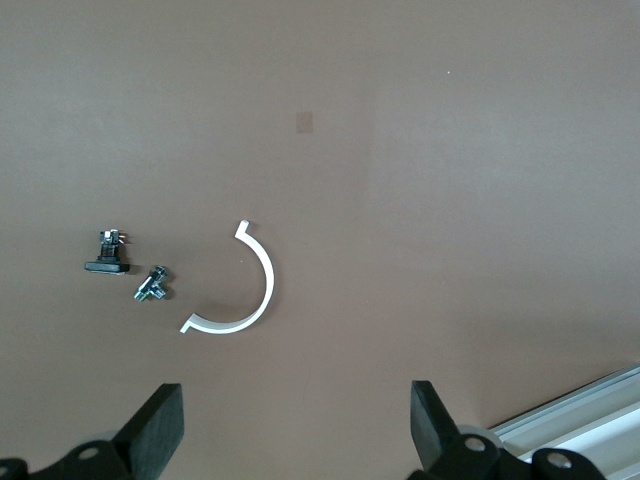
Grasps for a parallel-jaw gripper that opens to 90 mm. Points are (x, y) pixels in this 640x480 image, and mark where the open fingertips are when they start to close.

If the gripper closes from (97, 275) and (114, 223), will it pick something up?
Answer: Yes

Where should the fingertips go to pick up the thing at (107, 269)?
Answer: [[86, 254], [133, 255]]

